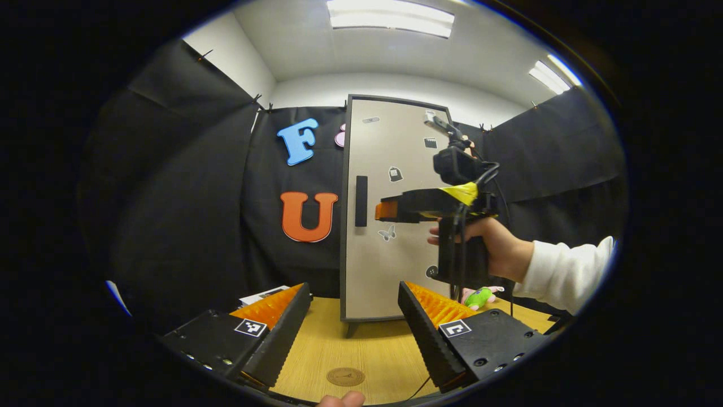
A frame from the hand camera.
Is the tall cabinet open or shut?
The cabinet appears to be shut.
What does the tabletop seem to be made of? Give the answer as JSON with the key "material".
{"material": "wood"}
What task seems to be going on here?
Someone seems to be guiding hand-held grippers towards the cabinet's handle, probably to open it.
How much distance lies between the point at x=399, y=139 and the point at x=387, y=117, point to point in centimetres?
9.5 cm
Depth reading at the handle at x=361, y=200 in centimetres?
46.5 cm
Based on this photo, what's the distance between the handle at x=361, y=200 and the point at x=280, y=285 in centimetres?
81.3 cm
